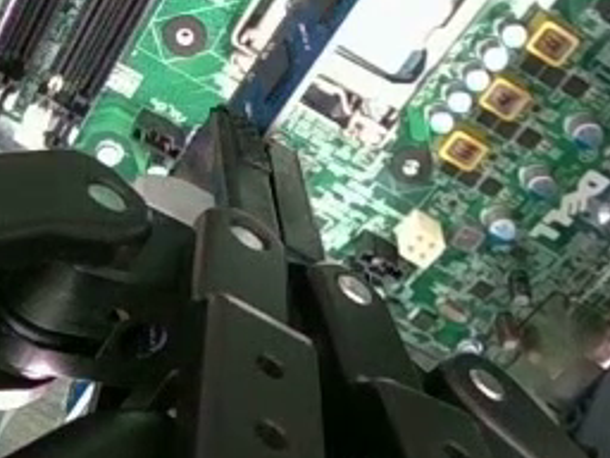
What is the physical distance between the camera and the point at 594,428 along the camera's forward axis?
0.822ft

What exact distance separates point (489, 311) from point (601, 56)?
0.285ft

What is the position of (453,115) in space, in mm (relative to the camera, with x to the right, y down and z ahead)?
(40, -31, 269)

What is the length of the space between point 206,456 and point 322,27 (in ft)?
0.625

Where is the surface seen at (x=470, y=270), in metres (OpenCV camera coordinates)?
(0.050, 0.013, 0.300)

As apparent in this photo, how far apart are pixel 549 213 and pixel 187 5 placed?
4.81 inches

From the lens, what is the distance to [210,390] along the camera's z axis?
0.278ft

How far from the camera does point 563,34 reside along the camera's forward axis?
25.3 centimetres

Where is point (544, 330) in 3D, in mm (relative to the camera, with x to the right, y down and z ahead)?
(75, 32, 312)

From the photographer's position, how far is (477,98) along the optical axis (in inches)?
10.48

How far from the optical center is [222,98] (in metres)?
0.268

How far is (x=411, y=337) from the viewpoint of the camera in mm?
314

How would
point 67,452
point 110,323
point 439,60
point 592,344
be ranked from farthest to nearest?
point 592,344 > point 439,60 > point 110,323 > point 67,452

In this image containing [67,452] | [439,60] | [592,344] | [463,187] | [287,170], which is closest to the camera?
[67,452]

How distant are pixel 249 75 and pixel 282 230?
13.2cm

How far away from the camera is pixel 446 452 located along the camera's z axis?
0.328ft

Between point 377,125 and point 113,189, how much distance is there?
16.2cm

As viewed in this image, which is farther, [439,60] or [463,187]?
[463,187]

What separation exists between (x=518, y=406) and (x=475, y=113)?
15.6 cm

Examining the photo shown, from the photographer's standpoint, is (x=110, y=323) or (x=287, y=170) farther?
(x=287, y=170)

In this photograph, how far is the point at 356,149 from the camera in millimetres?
277

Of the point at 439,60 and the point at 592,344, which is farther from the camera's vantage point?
the point at 592,344

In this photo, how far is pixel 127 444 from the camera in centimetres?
8.3
